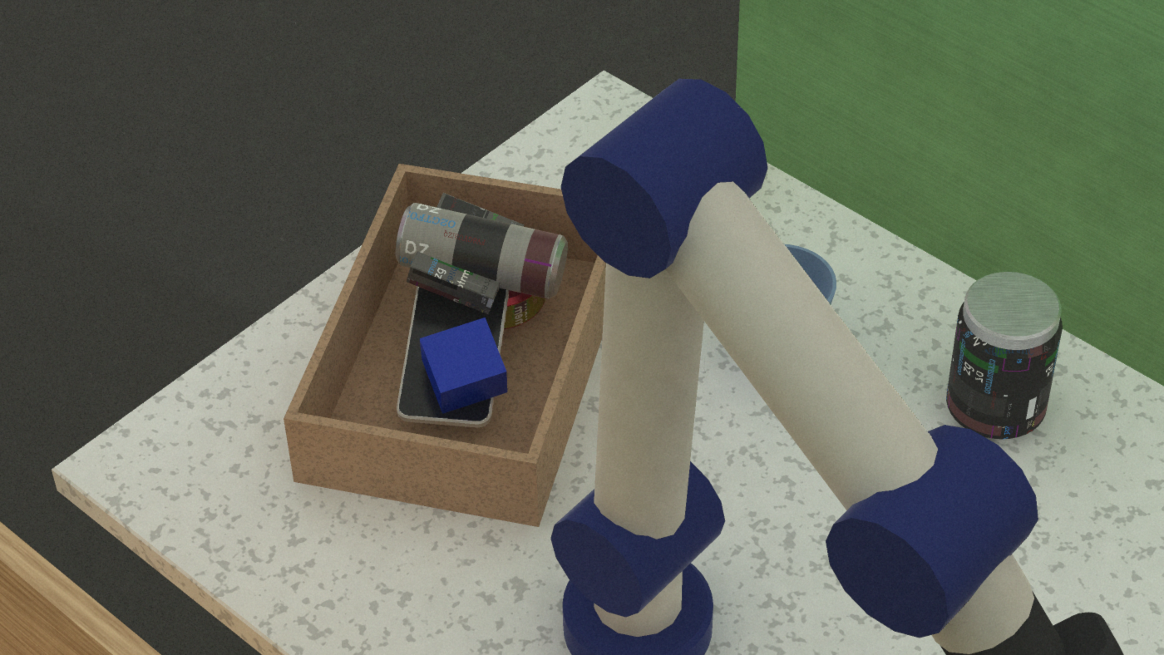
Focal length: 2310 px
### How far do you reckon the can seen at (485,248) is from pixel (574,185)? Round it. Use a full sentence.
The straight-line distance between the can seen at (485,248) and pixel (574,185) is 0.5 m.

### what is distance of the jar seen at (1004,355) to the camera
Round it. Use a full sentence.
The range from the camera to the jar seen at (1004,355) is 1.8 m.

### How far away from the viewer does pixel (723,309) sit? Round it. Use a full sentence.
The depth of pixel (723,309) is 1.3 m.

### Camera distance of the block seen at (464,365)? Round it. Use a full sentence.
The block seen at (464,365) is at a depth of 1.8 m.

### The jar seen at (1004,355) to pixel (545,325), how far? Round it. Use a full sentence.
Taking depth into account, the jar seen at (1004,355) and pixel (545,325) are 0.4 m apart.

